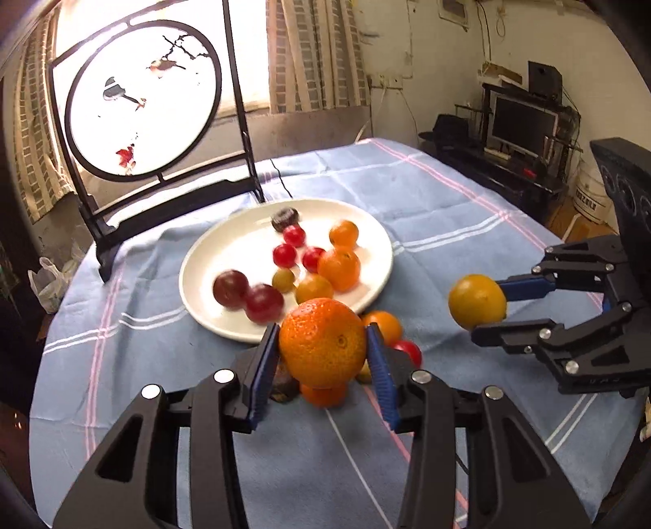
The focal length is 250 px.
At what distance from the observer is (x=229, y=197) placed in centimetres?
43.4

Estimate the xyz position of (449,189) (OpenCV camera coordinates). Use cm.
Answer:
(25.6, -15.8, 43.8)

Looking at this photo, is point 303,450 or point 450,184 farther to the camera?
point 450,184

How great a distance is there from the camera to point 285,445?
158 mm

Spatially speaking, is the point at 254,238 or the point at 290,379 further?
the point at 254,238

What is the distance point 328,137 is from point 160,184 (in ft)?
3.065

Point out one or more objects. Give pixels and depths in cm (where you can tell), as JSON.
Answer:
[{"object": "red tomato", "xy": [409, 350]}, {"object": "white plate", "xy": [236, 248], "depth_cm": 34.4}, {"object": "black stand", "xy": [143, 102], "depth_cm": 26.5}, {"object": "monitor", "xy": [523, 122]}]

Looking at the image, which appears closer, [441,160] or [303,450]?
[303,450]

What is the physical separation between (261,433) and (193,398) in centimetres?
13.8

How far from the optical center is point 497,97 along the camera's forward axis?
925 mm

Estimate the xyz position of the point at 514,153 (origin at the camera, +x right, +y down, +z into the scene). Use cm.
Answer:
(110.9, -66.0, 100.8)

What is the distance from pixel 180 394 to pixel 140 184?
122.2cm

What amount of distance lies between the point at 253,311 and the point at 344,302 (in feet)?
0.301

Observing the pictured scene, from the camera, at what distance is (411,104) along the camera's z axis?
1087mm

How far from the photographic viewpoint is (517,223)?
0.327 meters

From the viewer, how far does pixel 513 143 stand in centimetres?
98.2

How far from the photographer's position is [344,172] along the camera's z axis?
21.39 inches

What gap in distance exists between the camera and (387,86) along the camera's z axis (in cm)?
99.9
